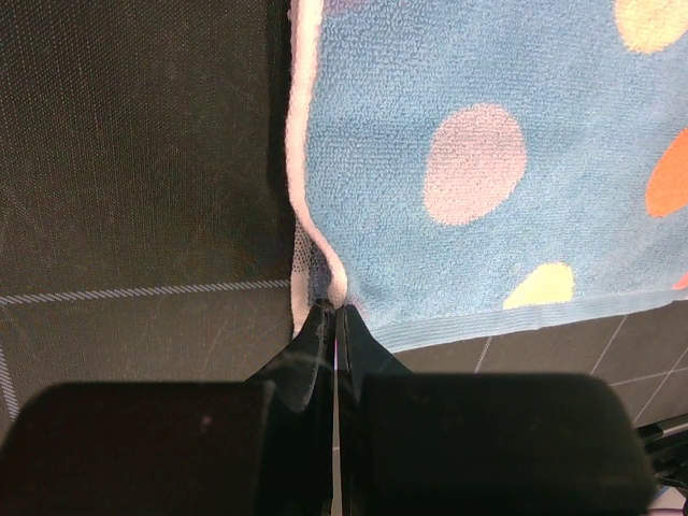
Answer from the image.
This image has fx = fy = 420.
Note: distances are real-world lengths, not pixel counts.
**Question:** need distance the spot at (273,161) to the spot at (413,452)
No need to be exact.
**Answer:** About 0.12m

**Question:** In this picture, how far from the camera is the spot at (382,359)? No need to be exact.
**Answer:** About 0.09m

**Question:** Please verify whether the lens is less than 0.082m from the spot at (273,161). Answer yes or no.
**Answer:** No

**Question:** How far is the spot at (573,227) to the spot at (382,359)? No need to be exact.
**Answer:** About 0.14m

**Question:** What distance is the spot at (573,227) from the camera at? No need to be exact.
**Answer:** About 0.19m

**Question:** Camera-to-spot at (270,138) range? No need to be exact.
**Answer:** About 0.13m

**Question:** is the spot at (598,61) closer than 0.07m to the camera
Answer yes or no.
**Answer:** No

**Question:** Length of the straight line joining the spot at (598,61) and the spot at (270,138)? No need to be exact.
**Answer:** About 0.12m

